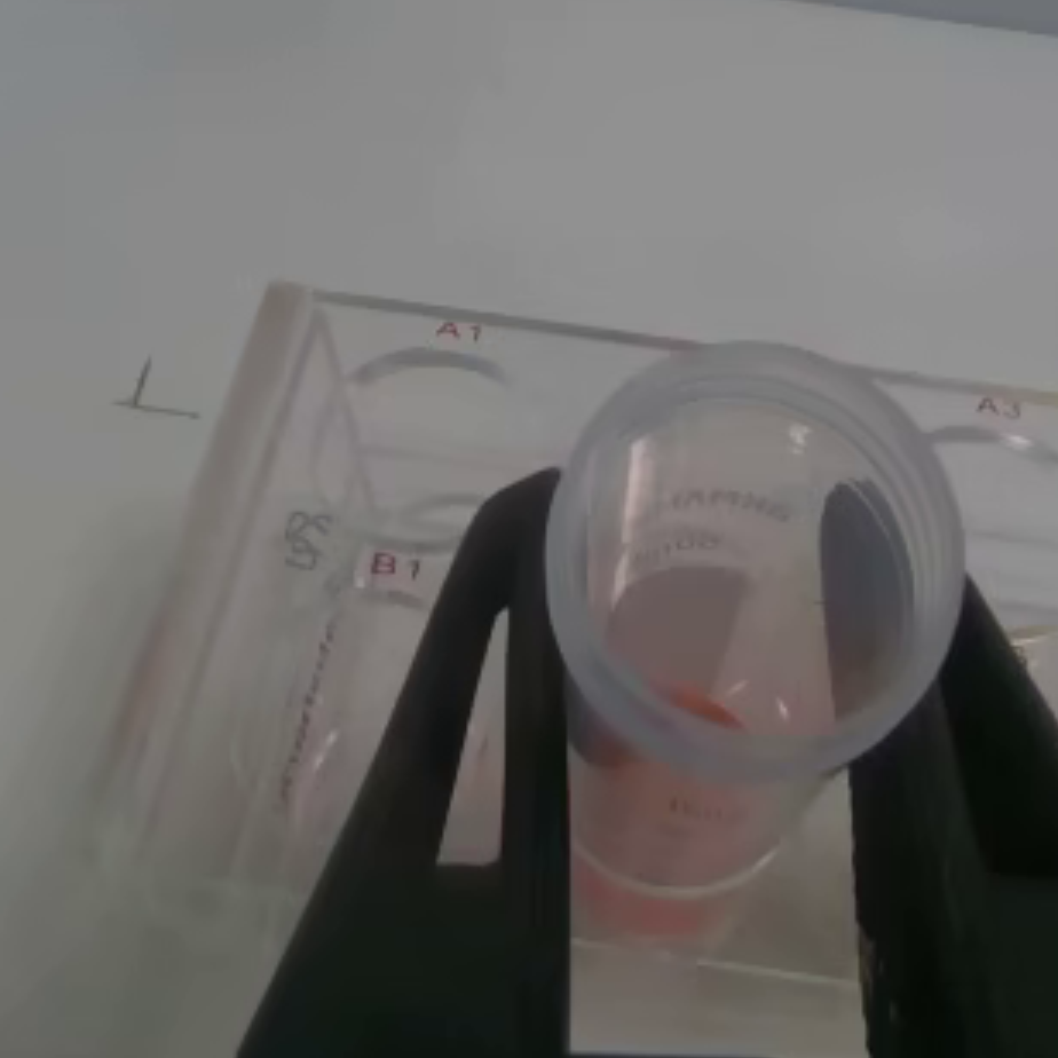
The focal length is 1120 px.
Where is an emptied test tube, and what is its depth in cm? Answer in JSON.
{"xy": [757, 510], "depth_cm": 11.3}
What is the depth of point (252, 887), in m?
0.188
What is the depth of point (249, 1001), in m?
0.179
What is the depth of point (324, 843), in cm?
19.2
